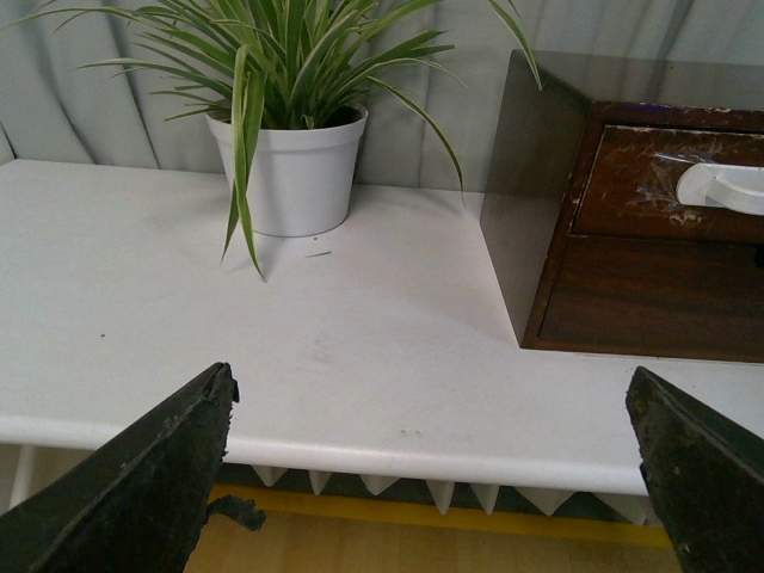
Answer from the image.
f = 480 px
- Do you know how far the fingertips are from the plant pot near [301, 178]? Give it in millimeters. Roughly is fine. Say it as you would aloud.
- Four hundred forty-five millimetres.
